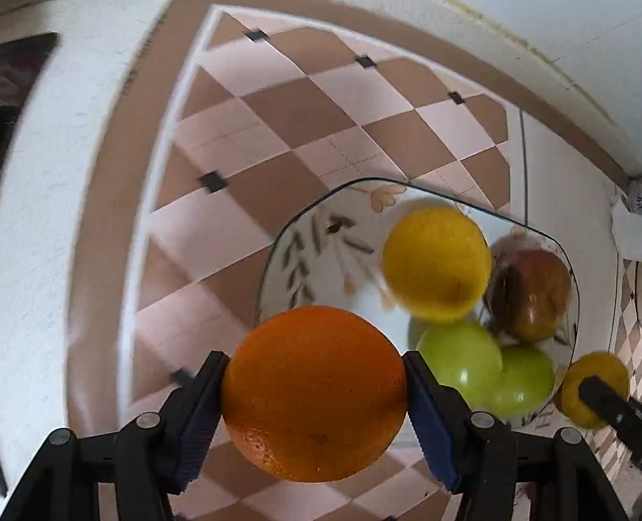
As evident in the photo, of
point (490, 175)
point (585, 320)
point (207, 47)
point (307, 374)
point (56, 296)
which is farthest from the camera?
point (585, 320)

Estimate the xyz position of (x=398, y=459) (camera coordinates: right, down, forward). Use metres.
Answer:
(0.060, 0.150, 0.206)

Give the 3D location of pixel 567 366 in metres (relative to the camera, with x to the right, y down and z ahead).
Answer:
(0.227, 0.094, 0.220)

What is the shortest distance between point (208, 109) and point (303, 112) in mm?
63

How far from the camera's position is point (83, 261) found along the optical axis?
0.160 metres

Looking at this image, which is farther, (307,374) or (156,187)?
(156,187)

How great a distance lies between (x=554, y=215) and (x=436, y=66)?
0.182m

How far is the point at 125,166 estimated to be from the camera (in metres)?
0.169

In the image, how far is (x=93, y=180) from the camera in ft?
0.535

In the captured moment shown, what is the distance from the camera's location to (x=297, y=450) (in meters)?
0.081

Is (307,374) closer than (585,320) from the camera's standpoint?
Yes

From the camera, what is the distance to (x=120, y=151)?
168 mm

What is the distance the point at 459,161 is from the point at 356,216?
11.0cm

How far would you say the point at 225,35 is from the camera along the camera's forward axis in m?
0.187

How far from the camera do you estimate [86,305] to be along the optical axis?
16.0 cm

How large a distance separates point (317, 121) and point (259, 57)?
6.6 cm

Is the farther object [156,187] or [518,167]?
[518,167]

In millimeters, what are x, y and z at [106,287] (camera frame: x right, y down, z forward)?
(-129, 15, 164)

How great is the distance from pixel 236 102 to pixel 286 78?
0.130 ft

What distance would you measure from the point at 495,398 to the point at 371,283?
116 mm

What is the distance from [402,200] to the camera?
0.614 ft

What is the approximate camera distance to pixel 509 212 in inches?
9.44

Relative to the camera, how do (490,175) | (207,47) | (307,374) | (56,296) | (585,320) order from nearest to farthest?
(307,374)
(56,296)
(207,47)
(490,175)
(585,320)
